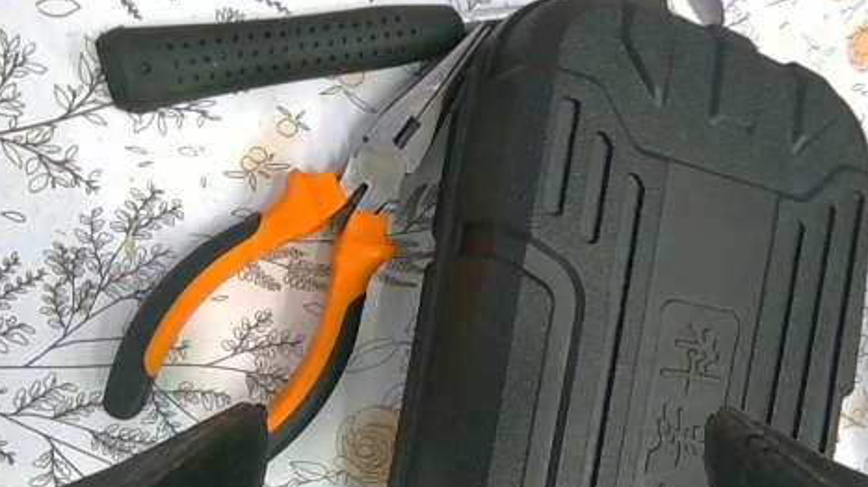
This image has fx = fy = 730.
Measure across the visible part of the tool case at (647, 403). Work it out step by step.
True span ≈ 13.8 cm
Edges: (410, 363), (834, 435)
Span in the image = √((834 − 410)² + (435 − 363)²) = 430 px
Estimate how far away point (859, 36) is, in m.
0.32
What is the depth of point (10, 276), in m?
0.20
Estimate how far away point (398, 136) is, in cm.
22.6
